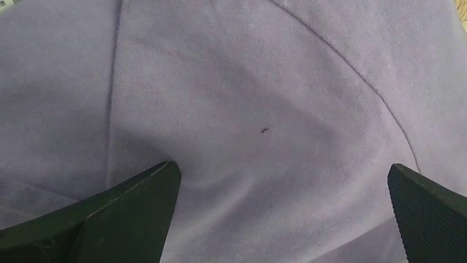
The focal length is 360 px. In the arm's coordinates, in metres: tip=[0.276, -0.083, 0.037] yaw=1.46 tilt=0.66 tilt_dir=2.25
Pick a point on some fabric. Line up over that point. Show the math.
Fabric: pixel (232, 41)
Where the gripper would land: (259, 150)
Gap right in the picture ≈ -0.011 m
Gap up in the picture ≈ 0.050 m
Picture right, in the arm's axes = (cos(yaw), sin(yaw)) = (cos(1.46), sin(1.46)) = (0.111, 0.994)
Picture up, in the arm's axes = (-sin(yaw), cos(yaw)) = (-0.994, 0.111)
Move = gap right · picture right + gap up · picture up = -0.011 · (0.111, 0.994) + 0.050 · (-0.994, 0.111) = (-0.051, -0.005) m
New position = tip + move = (0.276, -0.083) + (-0.051, -0.005) = (0.225, -0.088) m
Length of the move = √((-0.051)² + (-0.005)²) = 0.051 m
Lined up already (within 0.02 m)? 0.051 ≥ 0.02, so no
